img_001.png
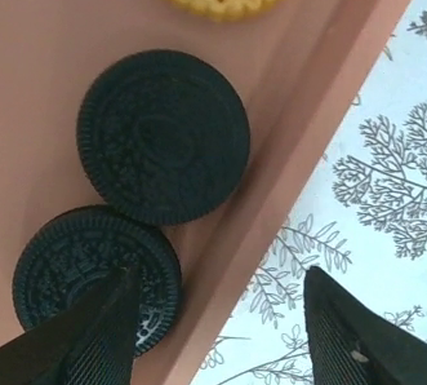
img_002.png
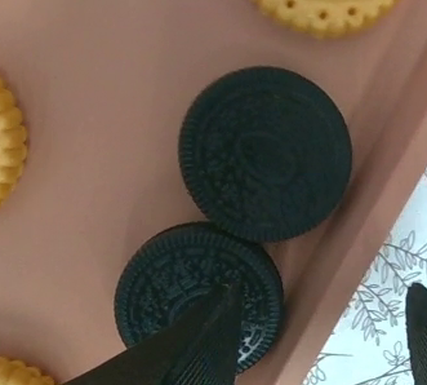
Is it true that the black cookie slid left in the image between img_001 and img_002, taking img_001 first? no
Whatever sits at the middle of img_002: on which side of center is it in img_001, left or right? left
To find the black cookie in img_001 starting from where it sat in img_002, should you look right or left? left
